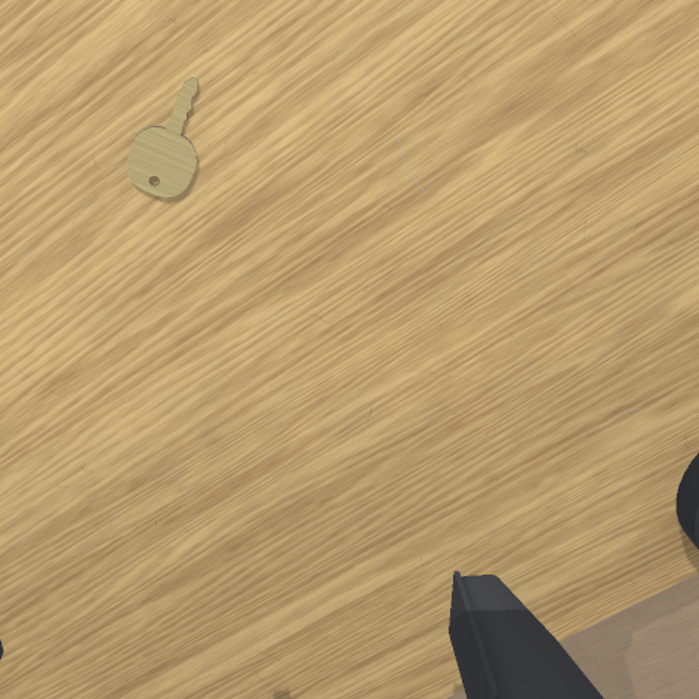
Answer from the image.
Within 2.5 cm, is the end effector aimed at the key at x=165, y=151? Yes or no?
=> No.
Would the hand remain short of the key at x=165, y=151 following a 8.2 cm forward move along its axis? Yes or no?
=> Yes.
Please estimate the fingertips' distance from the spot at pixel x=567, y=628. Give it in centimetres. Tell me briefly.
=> 35.8 cm from the fingertips.
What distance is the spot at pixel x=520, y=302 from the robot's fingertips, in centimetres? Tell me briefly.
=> Estimated at 24.3 cm.
